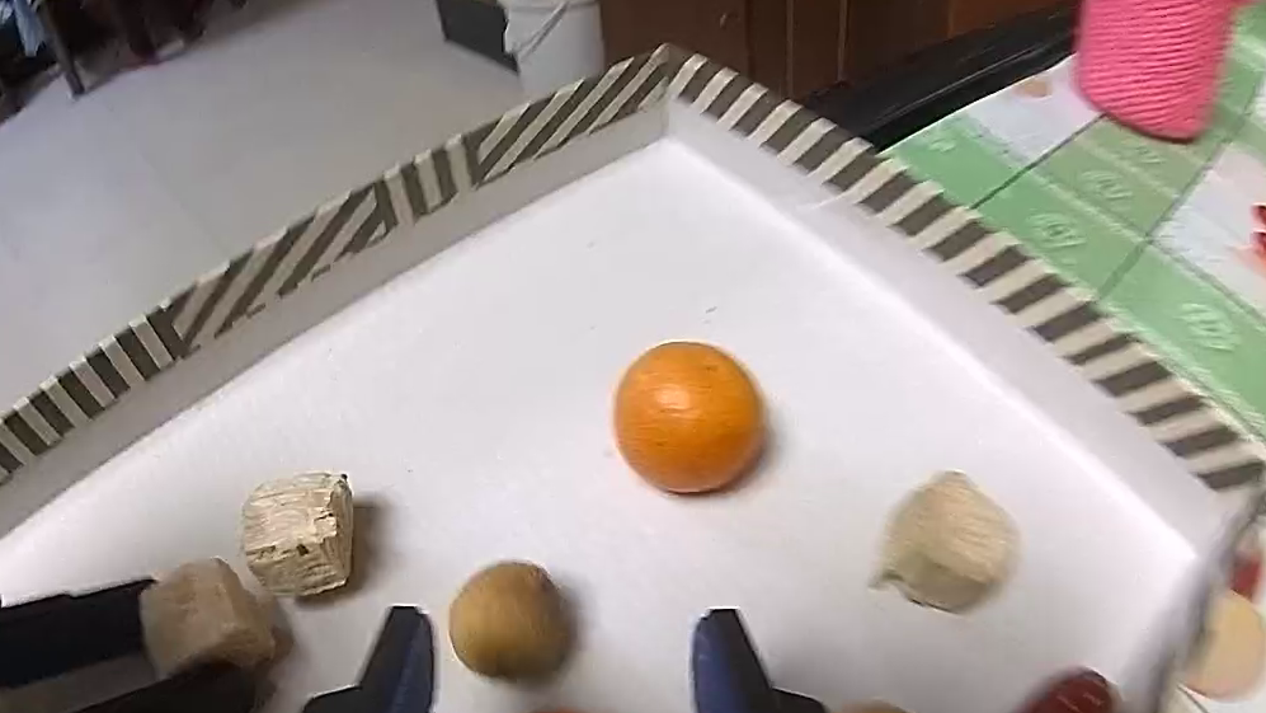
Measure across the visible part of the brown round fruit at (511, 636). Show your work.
Physical size ≈ 2.4 cm
Endpoints: (511, 561), (511, 681)
Size in pixels = 681 - 561 = 120 px
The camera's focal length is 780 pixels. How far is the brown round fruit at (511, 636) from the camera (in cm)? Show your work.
Distance from the camera = focal length * physical size / size in pixels = 780 * 2.4 / 120 = 15.6 cm
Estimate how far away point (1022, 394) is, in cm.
18.3
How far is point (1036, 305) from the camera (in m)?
0.171
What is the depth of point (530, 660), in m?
0.150
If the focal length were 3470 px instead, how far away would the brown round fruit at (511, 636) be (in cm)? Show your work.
Distance from the camera = focal length * physical size / size in pixels = 3470 * 2.4 / 120 = 69.4 cm
